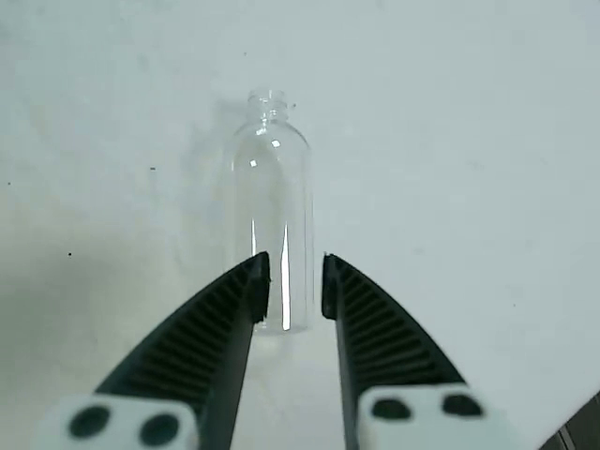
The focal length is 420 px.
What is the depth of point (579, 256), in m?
0.29
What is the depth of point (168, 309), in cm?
21.2
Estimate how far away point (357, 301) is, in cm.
11.2
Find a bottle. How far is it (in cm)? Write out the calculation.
Position in the image: (267, 155)
Opposite edges: (266, 89), (270, 333)
Size in the image = √((270 - 266)² + (333 - 89)²) = 244 px
True size ≈ 13.6 cm
Distance from the camera = focal length × true size / size in the image = 420 × 13.6 / 244 = 23.4 cm
